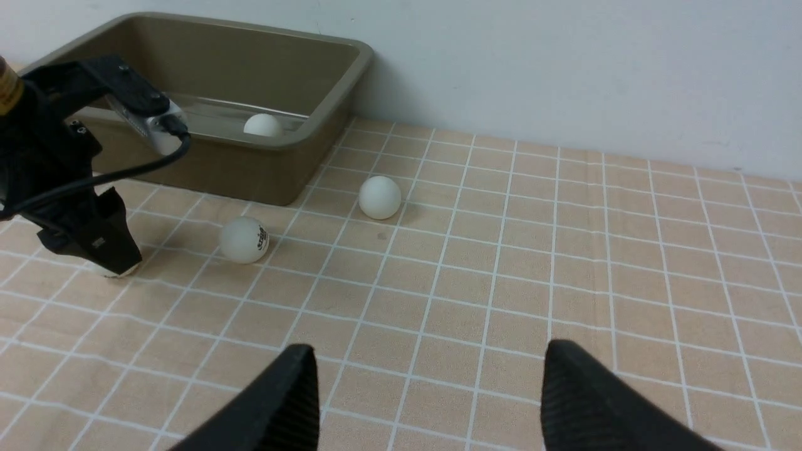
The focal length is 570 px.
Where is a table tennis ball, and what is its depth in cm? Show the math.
Position in the image: (380, 191)
Edges: (358, 197), (401, 197)
Apparent span = 401 - 358 = 43 px
Real span ≈ 3.9 cm
Distance = focal length * real span / apparent span = 570 * 3.9 / 43 = 51.7 cm
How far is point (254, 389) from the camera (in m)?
0.095
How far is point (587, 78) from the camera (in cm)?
58.8
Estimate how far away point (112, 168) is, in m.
0.557
